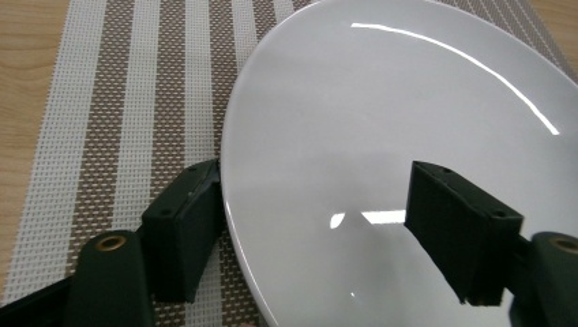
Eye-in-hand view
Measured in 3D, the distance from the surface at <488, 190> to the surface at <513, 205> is 1.2 cm.
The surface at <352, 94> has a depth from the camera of 12.6 cm.
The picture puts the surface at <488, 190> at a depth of 12.5 cm.
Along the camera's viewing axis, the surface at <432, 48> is 16.0 cm out.
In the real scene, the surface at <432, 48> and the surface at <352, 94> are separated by 7.0 cm, point to point.
